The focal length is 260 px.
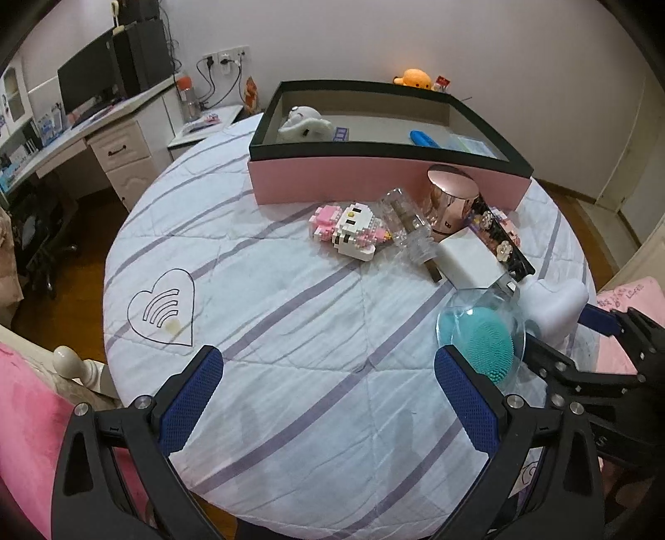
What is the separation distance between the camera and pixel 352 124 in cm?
32.1

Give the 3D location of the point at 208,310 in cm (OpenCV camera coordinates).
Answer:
(-8.0, 2.5, 16.0)

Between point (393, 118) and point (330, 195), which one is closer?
point (330, 195)

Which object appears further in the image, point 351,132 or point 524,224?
point 351,132

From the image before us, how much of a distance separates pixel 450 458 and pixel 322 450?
74mm

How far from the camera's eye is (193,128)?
0.957 meters

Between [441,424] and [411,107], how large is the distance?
42.9cm

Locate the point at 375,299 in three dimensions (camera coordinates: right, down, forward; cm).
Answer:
(3.2, 1.7, 16.8)

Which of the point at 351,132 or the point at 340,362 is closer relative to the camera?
the point at 340,362

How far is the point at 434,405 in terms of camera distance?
126mm

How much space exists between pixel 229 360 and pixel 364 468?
100mm

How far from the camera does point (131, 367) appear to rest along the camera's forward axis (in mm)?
131

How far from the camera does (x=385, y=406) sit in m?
0.127

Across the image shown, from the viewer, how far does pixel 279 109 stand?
31.2 centimetres

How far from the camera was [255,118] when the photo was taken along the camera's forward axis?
1.145 ft

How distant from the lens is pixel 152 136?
78.0cm

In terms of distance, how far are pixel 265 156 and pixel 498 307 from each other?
0.206 metres

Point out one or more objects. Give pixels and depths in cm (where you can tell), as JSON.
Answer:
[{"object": "clear bottle", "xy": [405, 222]}, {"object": "rose-gold jar", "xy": [451, 195], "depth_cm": 16.8}]
